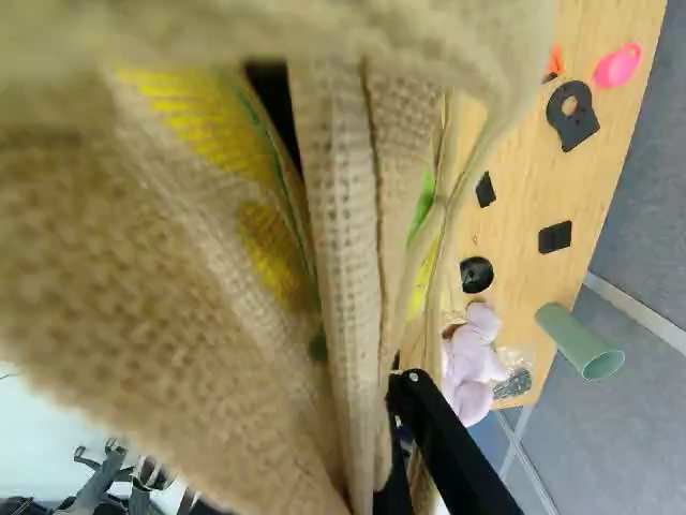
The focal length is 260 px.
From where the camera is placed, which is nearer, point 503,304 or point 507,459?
point 503,304

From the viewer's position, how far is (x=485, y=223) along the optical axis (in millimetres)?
525

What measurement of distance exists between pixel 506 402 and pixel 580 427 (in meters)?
0.201

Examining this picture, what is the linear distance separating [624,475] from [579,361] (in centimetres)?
42.7

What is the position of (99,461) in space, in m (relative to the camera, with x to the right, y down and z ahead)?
(-2.141, 1.643, 2.090)

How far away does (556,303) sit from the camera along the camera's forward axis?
2.106 feet

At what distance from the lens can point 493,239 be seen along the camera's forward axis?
21.43 inches

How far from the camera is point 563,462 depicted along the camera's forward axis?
2.778 feet

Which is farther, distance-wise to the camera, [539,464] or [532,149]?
[539,464]

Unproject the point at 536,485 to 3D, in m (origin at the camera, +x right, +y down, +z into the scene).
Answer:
(0.754, 0.893, 1.026)

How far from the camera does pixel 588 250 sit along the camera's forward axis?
1.884 feet

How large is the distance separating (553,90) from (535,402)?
1.012m

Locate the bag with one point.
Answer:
(338, 247)

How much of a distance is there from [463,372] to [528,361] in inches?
12.84

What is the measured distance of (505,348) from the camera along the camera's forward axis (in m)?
0.707

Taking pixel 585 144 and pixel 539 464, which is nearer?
pixel 585 144

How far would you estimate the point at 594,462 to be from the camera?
2.349 ft

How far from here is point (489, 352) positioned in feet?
1.906
